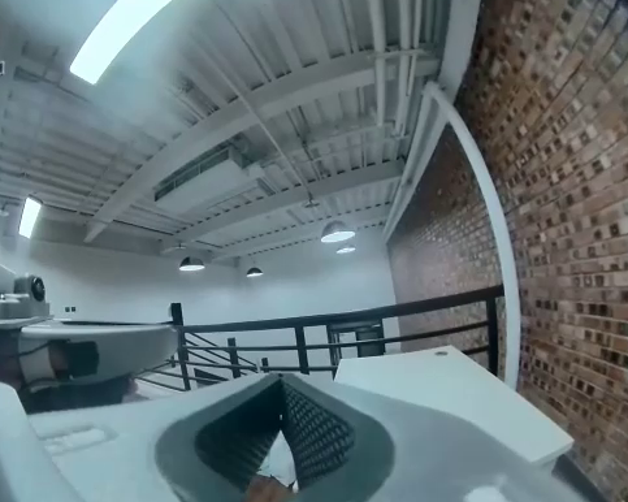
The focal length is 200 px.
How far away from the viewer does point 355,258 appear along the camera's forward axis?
249.79 inches

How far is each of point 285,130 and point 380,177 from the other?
5.726 feet

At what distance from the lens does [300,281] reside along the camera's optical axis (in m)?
6.35

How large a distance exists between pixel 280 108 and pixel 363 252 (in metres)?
5.33

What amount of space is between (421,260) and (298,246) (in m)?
4.06

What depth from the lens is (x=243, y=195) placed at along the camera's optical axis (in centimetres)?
340.8

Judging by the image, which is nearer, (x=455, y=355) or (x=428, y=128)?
(x=455, y=355)

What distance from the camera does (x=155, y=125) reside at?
1.48 meters

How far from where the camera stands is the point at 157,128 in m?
1.52

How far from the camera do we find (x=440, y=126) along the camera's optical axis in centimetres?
168.0

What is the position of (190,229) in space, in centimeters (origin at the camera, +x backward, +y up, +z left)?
(-391.7, 54.9, 277.0)

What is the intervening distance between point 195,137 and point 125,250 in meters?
3.56

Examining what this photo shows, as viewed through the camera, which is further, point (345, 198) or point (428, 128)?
point (345, 198)

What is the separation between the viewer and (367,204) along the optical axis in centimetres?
504.7

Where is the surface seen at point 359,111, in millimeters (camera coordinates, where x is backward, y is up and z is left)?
(-2083, 1621, -564)

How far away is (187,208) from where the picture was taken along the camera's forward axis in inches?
104.56

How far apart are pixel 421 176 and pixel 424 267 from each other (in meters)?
1.49

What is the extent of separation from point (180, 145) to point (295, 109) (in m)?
1.29

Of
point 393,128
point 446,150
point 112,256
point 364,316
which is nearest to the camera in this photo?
point 364,316

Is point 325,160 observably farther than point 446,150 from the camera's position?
Yes

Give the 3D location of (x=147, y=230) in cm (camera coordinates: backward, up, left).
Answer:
(-350.4, 56.3, 371.4)

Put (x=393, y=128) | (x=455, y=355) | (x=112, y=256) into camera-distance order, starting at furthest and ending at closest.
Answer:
(x=112, y=256), (x=393, y=128), (x=455, y=355)

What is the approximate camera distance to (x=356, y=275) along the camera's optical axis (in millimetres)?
6274
